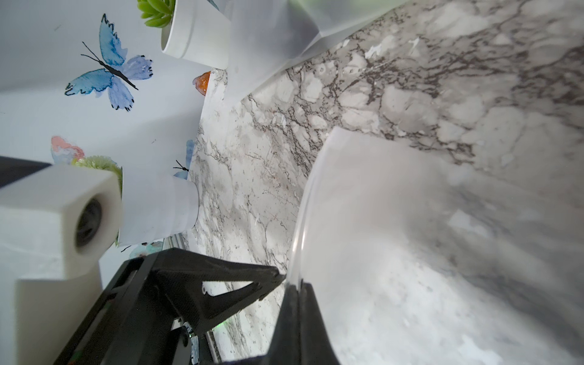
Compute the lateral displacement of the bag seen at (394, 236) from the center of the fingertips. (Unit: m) right 0.064
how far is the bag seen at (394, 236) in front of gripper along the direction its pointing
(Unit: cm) 4.1
